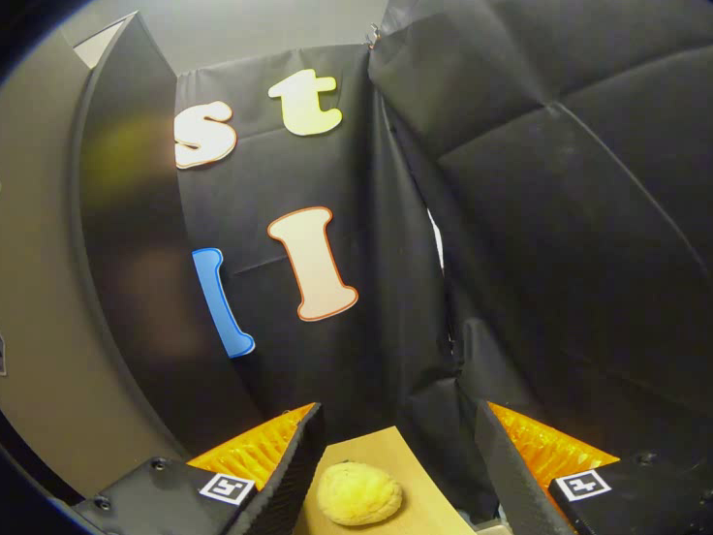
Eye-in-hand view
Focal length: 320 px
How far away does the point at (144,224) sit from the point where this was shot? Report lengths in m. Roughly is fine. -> about 0.34 m
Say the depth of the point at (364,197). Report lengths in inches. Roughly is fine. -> about 30 in
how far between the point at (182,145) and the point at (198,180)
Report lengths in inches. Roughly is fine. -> about 5 in
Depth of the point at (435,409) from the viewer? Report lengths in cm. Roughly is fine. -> about 77 cm
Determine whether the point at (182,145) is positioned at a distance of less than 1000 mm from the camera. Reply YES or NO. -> YES
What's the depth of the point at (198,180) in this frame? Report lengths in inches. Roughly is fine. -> about 27 in
